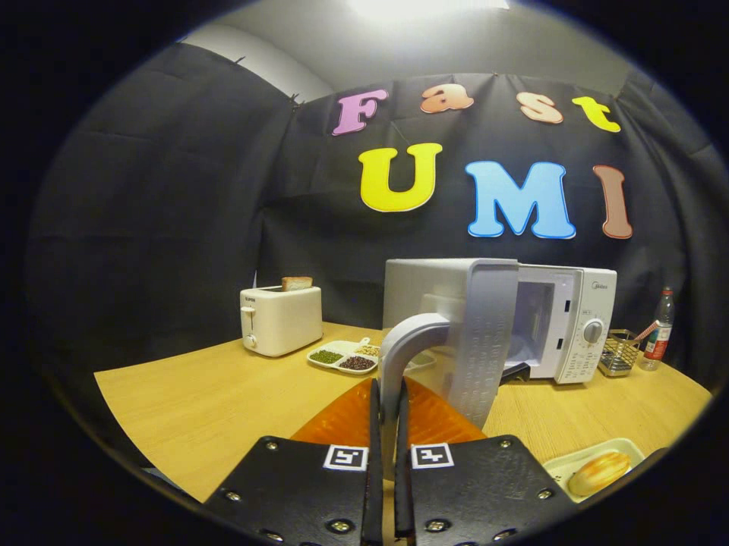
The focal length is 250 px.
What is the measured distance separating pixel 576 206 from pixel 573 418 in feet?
2.23

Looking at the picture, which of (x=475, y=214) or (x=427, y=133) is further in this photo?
(x=427, y=133)

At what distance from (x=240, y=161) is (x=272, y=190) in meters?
0.22

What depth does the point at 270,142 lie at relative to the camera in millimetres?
957

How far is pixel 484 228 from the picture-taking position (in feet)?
2.17

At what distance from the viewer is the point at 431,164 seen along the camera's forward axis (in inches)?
28.91

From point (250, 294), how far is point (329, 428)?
495mm

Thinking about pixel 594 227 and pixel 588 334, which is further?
pixel 594 227

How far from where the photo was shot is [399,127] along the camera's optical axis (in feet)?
2.65

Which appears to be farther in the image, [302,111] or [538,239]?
[302,111]

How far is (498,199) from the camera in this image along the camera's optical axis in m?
0.64

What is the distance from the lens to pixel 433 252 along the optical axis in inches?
28.93

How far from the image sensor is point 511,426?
0.735 ft

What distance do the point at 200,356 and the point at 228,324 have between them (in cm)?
38.5

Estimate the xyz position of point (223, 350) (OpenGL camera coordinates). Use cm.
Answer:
(-36.4, -21.9, -53.2)

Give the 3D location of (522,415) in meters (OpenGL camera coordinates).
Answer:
(0.216, -0.231, -0.241)

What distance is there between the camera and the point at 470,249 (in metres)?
0.68
